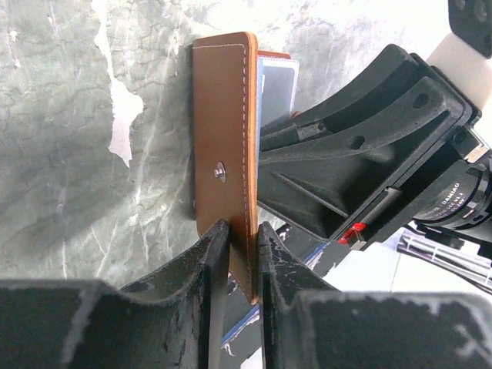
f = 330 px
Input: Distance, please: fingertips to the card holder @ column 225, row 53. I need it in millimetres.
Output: 73 millimetres
